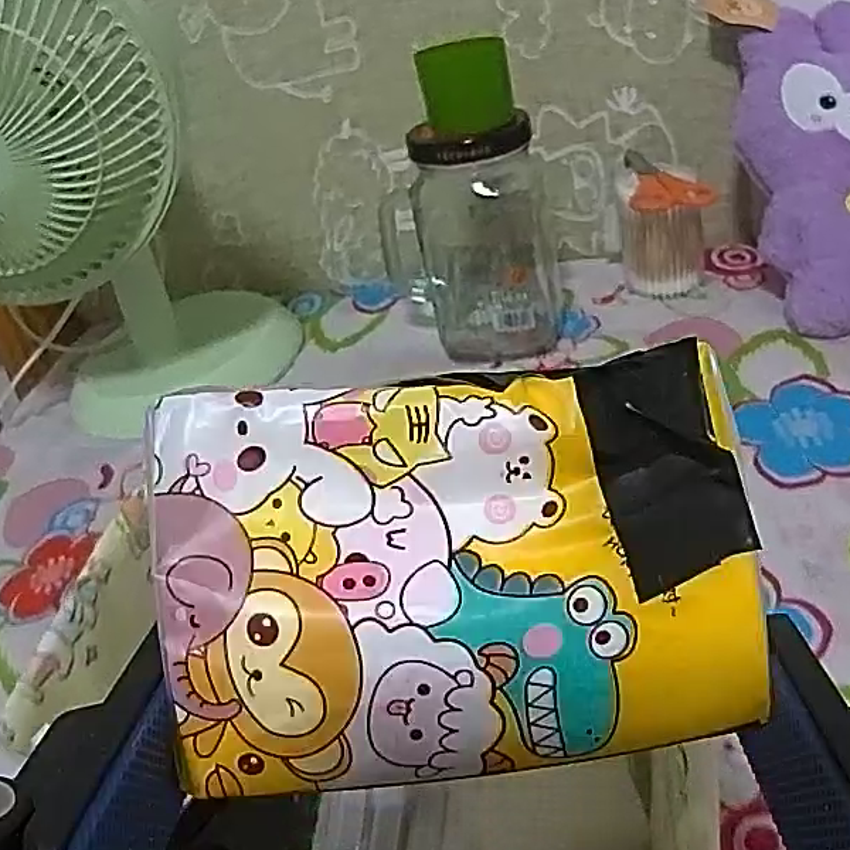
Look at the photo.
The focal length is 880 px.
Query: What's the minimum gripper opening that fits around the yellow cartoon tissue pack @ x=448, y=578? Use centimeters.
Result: Roughly 4.8 centimeters.
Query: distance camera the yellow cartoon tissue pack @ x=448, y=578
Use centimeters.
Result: Roughly 9.9 centimeters.
